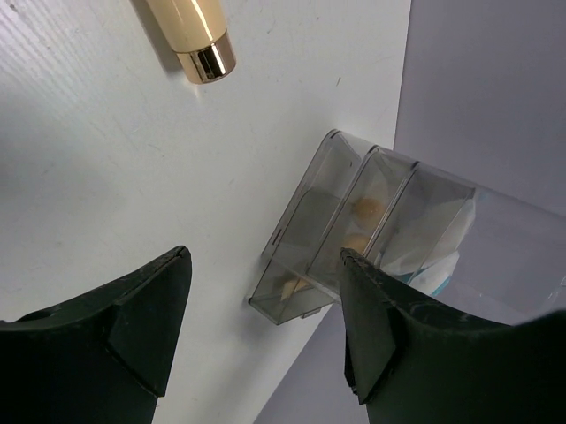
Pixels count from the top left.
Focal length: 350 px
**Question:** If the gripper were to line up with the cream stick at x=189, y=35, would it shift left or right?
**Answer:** left

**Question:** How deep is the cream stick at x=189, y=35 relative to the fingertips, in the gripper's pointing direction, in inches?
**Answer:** 4.3

